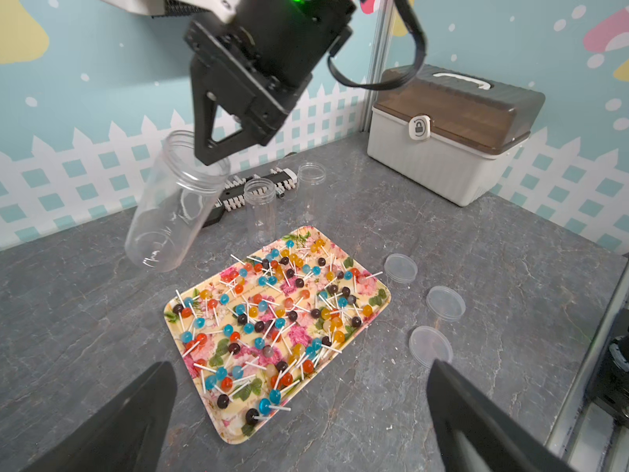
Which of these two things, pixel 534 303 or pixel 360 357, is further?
pixel 534 303

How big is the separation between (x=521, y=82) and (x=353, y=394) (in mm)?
716

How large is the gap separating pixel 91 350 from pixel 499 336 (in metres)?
0.572

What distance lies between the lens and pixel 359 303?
0.419 meters

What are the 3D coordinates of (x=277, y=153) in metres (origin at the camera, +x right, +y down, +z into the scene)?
(-0.114, -0.236, 0.790)

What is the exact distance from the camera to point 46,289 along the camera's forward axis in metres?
0.395

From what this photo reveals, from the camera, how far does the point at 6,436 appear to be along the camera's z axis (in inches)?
10.59

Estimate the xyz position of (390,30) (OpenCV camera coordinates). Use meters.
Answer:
(0.225, -0.577, 0.789)

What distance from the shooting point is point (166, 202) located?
199 millimetres

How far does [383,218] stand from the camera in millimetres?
584

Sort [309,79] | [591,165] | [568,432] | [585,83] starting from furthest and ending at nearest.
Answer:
[591,165]
[585,83]
[568,432]
[309,79]

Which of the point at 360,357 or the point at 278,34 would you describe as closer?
the point at 278,34

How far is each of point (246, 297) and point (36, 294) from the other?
0.328 meters

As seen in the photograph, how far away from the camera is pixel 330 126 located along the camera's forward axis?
0.875 meters

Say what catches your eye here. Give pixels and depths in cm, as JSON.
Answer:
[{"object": "candies", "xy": [272, 322], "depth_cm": 38.3}, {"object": "jar", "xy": [162, 212], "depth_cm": 20.3}, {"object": "tray", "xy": [232, 430], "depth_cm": 28.9}]

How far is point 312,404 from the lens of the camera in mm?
318

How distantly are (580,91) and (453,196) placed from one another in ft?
0.953

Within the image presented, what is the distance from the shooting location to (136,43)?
1.487 feet
